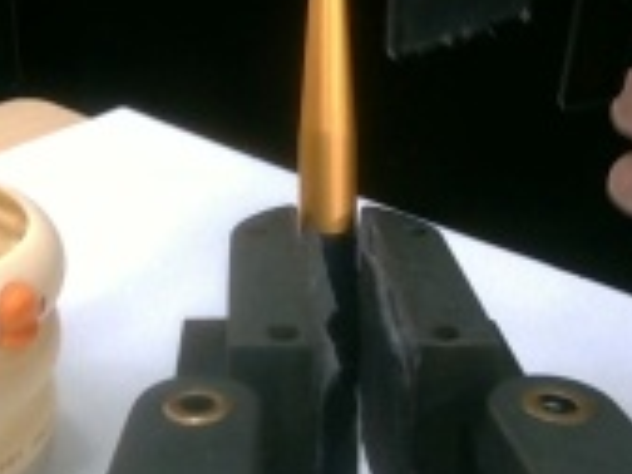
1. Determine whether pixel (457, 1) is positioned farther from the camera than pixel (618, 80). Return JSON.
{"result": false}
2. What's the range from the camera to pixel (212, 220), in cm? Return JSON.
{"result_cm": 51.6}
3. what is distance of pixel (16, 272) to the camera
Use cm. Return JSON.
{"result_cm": 25.6}
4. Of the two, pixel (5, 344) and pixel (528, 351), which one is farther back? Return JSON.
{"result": "pixel (528, 351)"}
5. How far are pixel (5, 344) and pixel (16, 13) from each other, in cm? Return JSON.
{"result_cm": 136.3}
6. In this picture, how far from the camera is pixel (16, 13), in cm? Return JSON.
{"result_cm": 145.5}
